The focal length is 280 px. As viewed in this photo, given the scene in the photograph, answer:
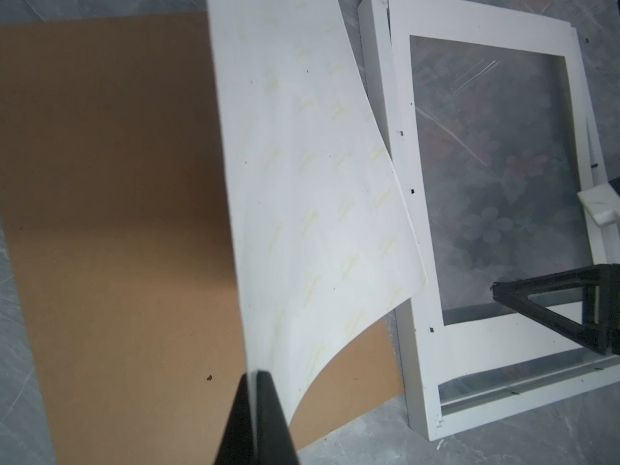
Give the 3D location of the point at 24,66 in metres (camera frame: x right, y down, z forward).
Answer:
(-0.239, -0.131, 0.193)

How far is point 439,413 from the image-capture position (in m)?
0.298

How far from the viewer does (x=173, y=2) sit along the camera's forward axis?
0.253m

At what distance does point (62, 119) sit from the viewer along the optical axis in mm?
201

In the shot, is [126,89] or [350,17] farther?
[350,17]

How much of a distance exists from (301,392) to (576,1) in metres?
0.706

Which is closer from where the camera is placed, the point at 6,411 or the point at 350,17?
the point at 6,411

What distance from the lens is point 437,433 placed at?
29.4 centimetres

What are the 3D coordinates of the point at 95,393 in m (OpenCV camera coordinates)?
(-0.167, 0.119, 0.193)

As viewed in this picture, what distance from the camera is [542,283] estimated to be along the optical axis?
11.59 inches

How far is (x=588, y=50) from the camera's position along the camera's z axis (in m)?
0.522

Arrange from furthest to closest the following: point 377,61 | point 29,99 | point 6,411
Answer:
point 377,61 > point 29,99 > point 6,411

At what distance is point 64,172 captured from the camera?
0.198m

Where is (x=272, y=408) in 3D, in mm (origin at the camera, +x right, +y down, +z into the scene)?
(-10, 43, 74)

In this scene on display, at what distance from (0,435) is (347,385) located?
28.3cm

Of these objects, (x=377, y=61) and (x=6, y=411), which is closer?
(x=6, y=411)

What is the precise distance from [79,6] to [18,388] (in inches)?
12.02

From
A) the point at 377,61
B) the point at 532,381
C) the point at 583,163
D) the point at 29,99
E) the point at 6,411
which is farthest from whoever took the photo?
the point at 583,163

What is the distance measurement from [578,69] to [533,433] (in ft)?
1.568

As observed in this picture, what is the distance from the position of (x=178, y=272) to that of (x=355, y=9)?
1.133 feet

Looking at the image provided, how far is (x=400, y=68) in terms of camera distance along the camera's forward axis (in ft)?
1.121

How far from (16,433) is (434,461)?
37.9 centimetres

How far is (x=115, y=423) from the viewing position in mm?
197
